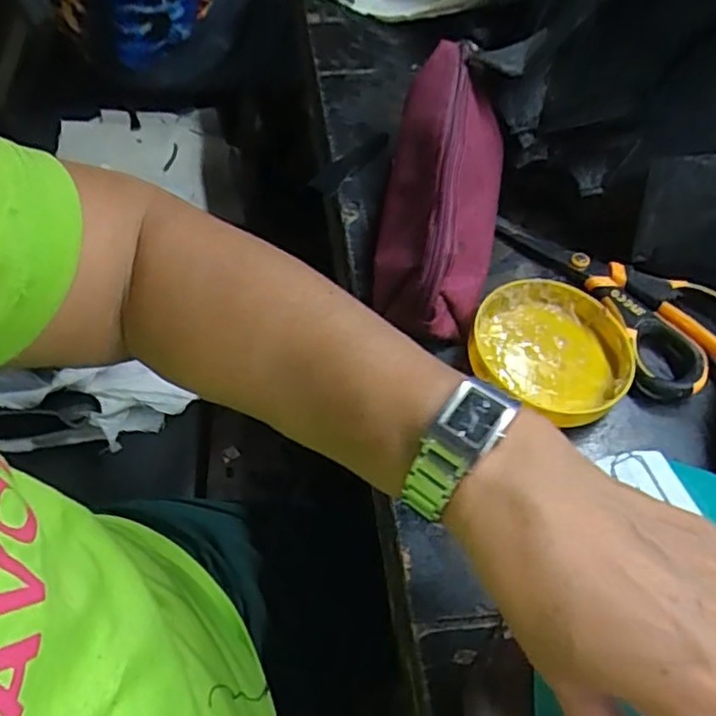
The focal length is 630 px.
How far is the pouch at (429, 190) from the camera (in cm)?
39.2
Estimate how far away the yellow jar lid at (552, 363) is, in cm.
37.1
